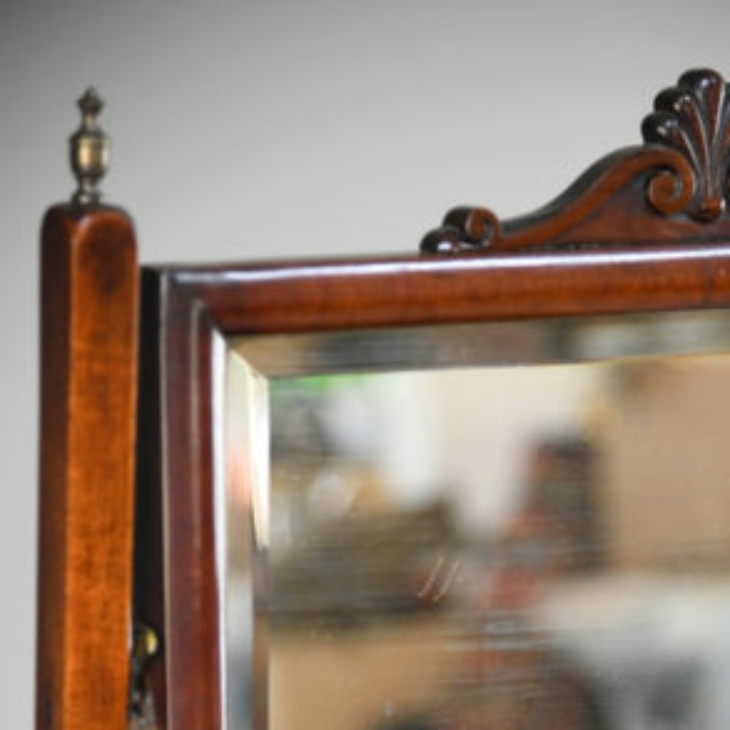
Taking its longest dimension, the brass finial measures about 0.05 meters.
